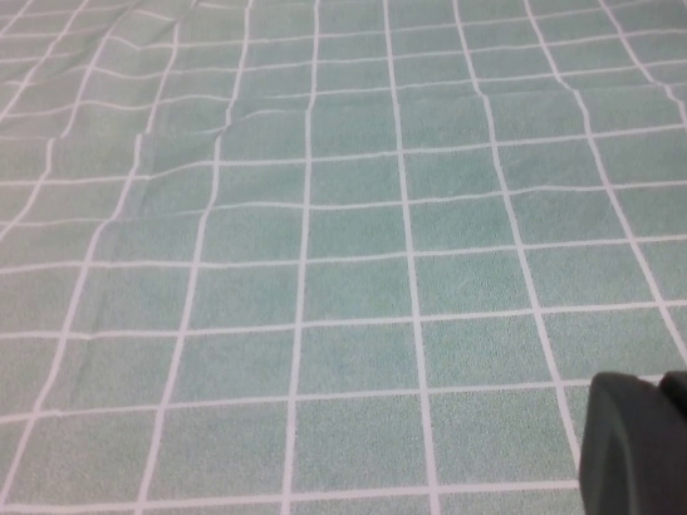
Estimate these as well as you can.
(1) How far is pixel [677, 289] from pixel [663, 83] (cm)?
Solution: 16.9 centimeters
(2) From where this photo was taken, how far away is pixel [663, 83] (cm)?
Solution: 42.5 centimeters
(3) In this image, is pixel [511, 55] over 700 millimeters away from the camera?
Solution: No
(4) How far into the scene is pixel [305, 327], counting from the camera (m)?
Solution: 0.310 meters
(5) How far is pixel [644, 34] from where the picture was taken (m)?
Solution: 0.476 meters
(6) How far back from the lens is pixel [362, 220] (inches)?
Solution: 14.2 inches
